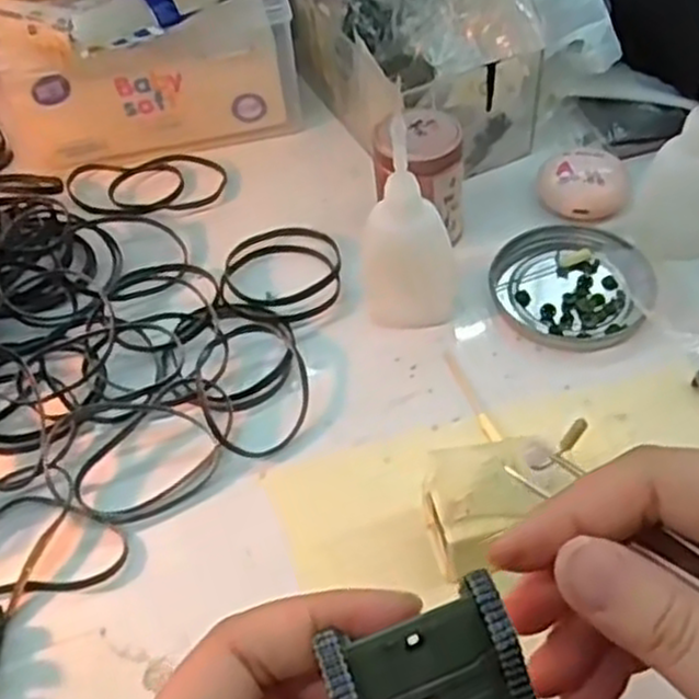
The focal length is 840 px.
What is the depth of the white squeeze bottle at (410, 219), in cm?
37.7
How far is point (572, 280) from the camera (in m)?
0.415
